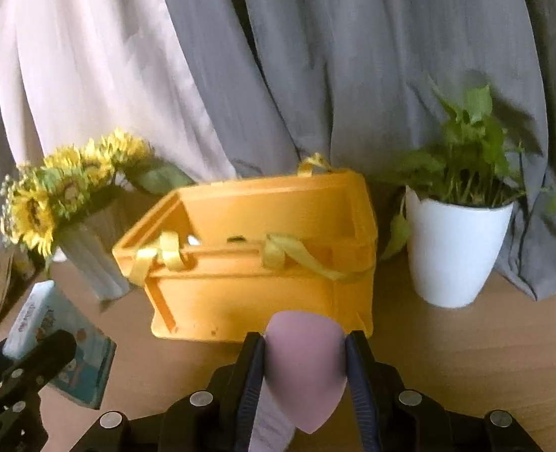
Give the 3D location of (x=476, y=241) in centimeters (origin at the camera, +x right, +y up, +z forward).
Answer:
(21.6, -1.2, 28.8)

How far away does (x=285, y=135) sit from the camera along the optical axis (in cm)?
46.4

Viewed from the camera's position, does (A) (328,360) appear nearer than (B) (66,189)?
Yes

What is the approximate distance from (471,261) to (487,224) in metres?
0.05

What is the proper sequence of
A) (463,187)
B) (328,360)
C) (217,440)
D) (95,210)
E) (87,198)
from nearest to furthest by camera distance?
(217,440) < (328,360) < (463,187) < (87,198) < (95,210)

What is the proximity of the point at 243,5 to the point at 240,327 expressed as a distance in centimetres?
46.1

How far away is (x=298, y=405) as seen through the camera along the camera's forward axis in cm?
10.2

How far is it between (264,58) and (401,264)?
37.3 centimetres

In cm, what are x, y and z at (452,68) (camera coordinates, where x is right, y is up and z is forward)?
(22.3, 21.7, 32.4)

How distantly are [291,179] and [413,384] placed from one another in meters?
0.31

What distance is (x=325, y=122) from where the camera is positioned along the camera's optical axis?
45.5cm

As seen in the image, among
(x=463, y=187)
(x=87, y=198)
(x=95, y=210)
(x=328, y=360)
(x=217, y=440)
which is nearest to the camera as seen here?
(x=217, y=440)

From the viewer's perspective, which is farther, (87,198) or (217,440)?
(87,198)

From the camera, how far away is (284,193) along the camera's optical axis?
17.35 inches

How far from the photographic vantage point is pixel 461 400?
0.24 meters

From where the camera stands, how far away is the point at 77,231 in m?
0.39

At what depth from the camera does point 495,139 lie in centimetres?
23.4

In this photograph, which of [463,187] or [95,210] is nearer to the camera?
[463,187]

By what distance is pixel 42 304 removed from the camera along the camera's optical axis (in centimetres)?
12.7

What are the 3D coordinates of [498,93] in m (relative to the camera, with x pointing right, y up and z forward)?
(0.270, 0.178, 0.291)

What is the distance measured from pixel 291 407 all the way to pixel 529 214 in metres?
0.46

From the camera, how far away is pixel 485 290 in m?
0.37

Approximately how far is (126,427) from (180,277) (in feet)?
0.92
